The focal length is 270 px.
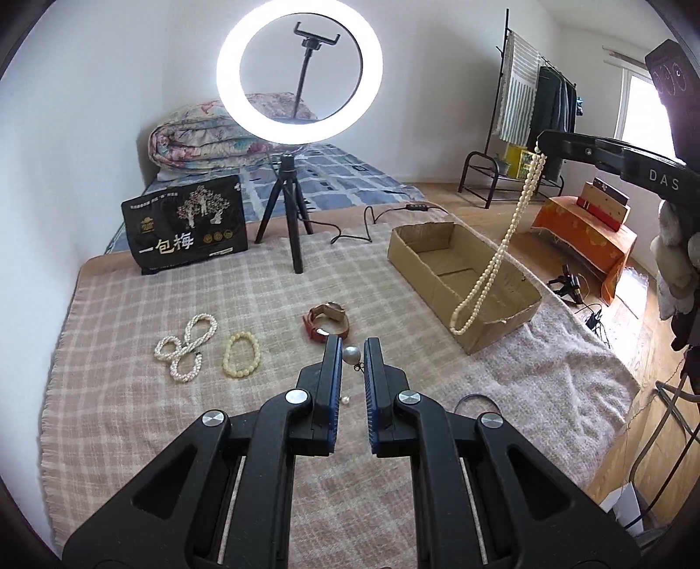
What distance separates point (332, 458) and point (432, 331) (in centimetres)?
22.7

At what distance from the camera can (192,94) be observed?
3.334 ft

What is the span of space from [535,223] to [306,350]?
1.805 meters

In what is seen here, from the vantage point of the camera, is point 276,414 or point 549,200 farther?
point 549,200

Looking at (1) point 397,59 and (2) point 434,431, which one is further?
(1) point 397,59

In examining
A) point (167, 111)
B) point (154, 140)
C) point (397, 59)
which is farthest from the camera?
point (397, 59)

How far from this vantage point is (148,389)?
9.45 inches

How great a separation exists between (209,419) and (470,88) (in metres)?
2.471

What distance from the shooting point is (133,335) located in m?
0.297

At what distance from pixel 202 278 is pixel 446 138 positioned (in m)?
2.120

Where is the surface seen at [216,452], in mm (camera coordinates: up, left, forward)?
(-46, 35, 52)

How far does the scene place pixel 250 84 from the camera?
45.27 inches

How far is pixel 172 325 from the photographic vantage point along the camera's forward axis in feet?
1.075

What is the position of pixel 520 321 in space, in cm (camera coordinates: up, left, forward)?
(-6.8, -25.8, 34.7)

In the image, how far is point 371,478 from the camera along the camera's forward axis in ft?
0.687

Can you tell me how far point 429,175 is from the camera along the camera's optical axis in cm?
206.6

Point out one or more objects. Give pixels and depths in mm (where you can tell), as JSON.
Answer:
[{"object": "watch", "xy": [328, 321], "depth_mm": 377}, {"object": "pearl necklace", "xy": [494, 267]}, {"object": "cardboard box", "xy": [442, 236], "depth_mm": 541}, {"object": "bed", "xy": [131, 306], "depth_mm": 337}]

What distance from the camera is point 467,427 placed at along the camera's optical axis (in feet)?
0.218
